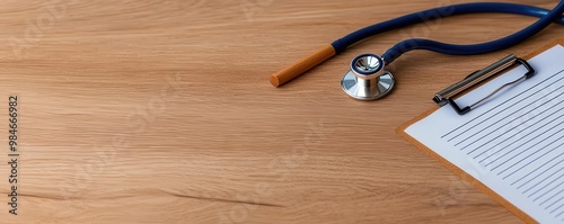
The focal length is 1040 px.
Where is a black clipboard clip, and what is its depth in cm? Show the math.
Position in the image: (481, 78)
Opposite edges: (437, 102), (527, 62)
Size in the image = sqrt((527 - 437)**2 + (102 - 62)**2) = 98 px
True size ~ 8.7 cm
Depth = focal length * true size / size in the image = 1040 * 8.7 / 98 = 92.3 cm
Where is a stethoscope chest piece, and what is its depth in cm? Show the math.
Position in the image: (367, 78)
Opposite edges: (341, 80), (393, 77)
Size in the image = sqrt((393 - 341)**2 + (80 - 77)**2) = 52 px
True size ~ 4.6 cm
Depth = focal length * true size / size in the image = 1040 * 4.6 / 52 = 92.0 cm
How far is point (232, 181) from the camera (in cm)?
85.9
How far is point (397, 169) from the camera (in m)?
0.856
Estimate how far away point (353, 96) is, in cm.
92.4
